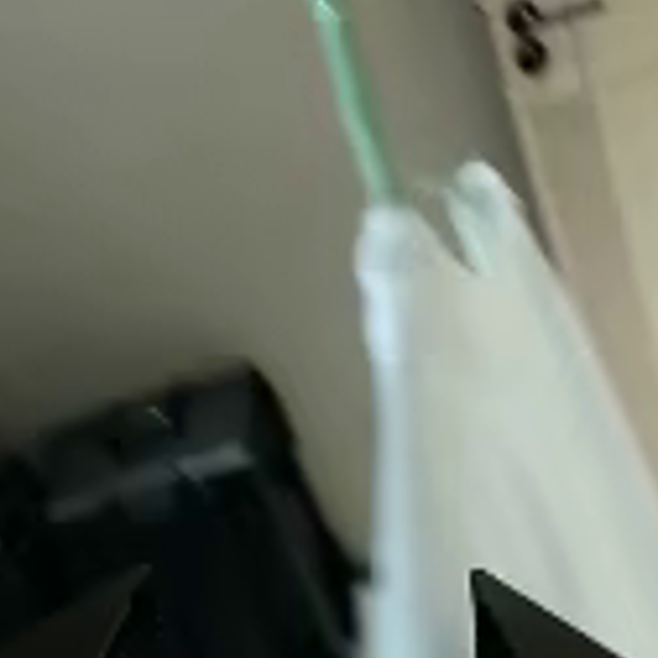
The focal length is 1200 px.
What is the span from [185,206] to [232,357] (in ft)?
0.646

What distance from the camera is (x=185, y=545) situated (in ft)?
4.370

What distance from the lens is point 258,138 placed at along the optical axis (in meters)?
1.366

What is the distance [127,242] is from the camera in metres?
1.411

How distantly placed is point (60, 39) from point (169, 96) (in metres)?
0.134

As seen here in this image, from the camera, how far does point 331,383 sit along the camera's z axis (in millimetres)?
1479

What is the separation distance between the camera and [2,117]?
1.355 m

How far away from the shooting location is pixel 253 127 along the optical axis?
136.3 centimetres

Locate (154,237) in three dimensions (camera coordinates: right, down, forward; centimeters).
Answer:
(-20.5, -10.8, 140.9)

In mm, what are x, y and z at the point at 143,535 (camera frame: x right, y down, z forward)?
(-209, 233, 1334)

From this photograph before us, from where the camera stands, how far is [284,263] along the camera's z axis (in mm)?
1422

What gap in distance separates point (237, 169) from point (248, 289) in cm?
14.5

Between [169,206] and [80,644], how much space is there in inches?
50.52

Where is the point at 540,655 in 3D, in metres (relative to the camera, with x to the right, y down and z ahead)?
(0.024, 0.037, 0.136)

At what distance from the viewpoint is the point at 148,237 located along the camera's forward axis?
4.622ft

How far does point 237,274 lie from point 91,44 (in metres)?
0.307

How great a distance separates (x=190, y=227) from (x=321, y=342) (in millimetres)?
210

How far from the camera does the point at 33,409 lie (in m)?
1.488
